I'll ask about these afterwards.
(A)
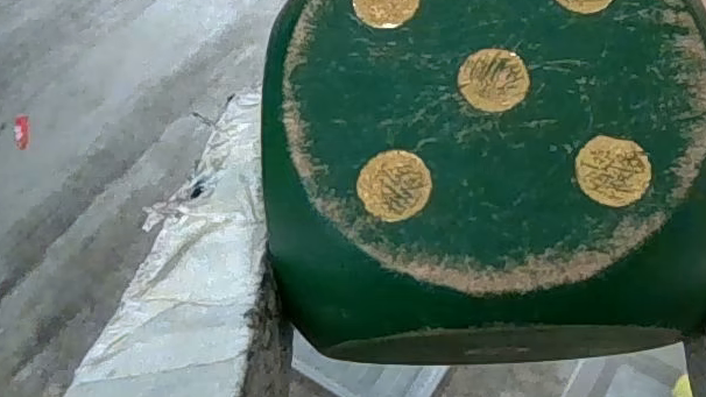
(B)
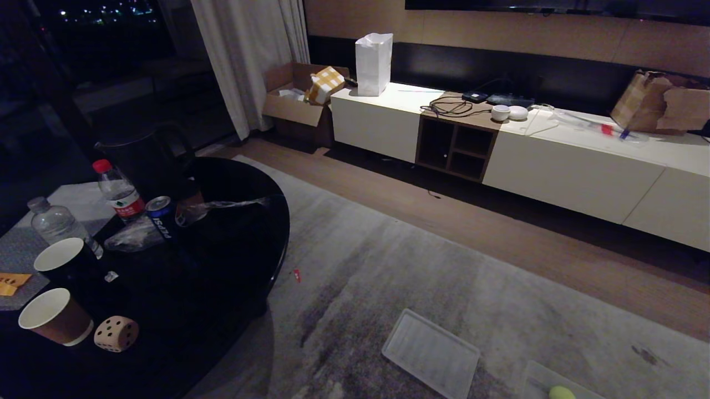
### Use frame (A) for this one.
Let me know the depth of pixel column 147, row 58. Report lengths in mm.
1130 mm

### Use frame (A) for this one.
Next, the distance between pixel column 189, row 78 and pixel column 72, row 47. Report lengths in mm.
229 mm

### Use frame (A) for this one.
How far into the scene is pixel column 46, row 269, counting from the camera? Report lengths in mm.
933 mm

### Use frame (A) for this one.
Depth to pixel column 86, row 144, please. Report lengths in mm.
1046 mm

